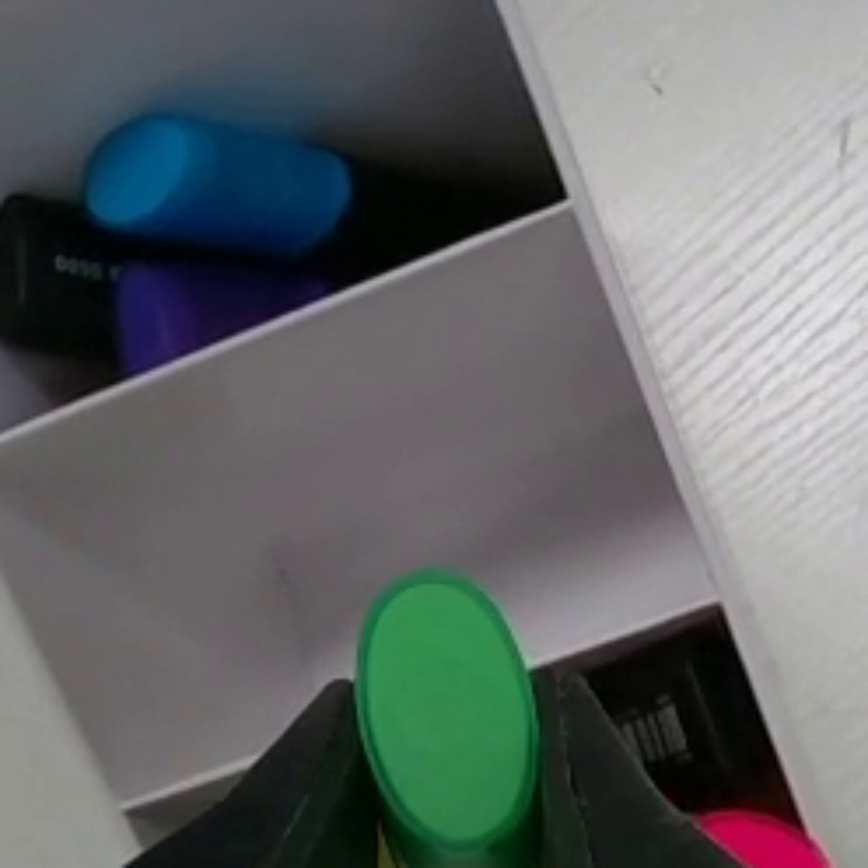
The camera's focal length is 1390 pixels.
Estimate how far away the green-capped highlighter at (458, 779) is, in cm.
12.1
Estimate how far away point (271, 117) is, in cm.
20.8
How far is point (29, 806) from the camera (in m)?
0.30
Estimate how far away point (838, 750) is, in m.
0.27
